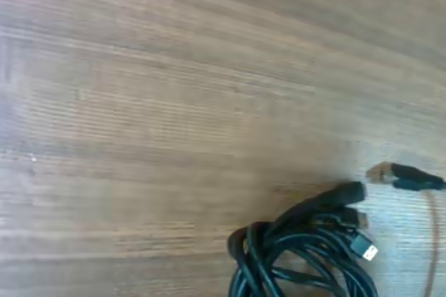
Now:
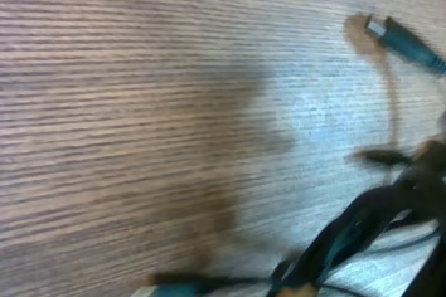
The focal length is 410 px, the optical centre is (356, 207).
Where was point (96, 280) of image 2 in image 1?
[201, 290]
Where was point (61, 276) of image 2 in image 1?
[184, 282]
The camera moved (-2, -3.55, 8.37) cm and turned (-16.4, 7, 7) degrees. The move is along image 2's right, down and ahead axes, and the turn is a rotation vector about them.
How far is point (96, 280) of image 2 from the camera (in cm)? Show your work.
Match in image 1: (201, 290)
Lens distortion: small
Without the rotation = (201, 290) rotated by (16.4, -7, -7) degrees = (150, 195)
Disparity in y = 195 − 280 = -85 px
Pixels from centre = 195 − 207 = -12 px
Depth = (focal length × move down − pixels from centre × move ahead) / disparity = (410 × (-3.55) − (-12) × 8.37) / (-85) = (-1455.5 − (-100.44)) / (-85) = -1355.06 / (-85) = 15.9 cm
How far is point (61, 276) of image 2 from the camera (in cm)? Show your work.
Match in image 1: (184, 282)
Lens distortion: small
Without the rotation = (184, 282) rotated by (16.4, -7, -7) degrees = (129, 189)
Disparity in y = 189 − 276 = -87 px
Pixels from centre = 189 − 207 = -18 px
Depth = (focal length × move down − pixels from centre × move ahead) / disparity = (410 × (-3.55) − (-18) × 8.37) / (-87) = (-1455.5 − (-150.66)) / (-87) = -1304.84 / (-87) = 15.0 cm
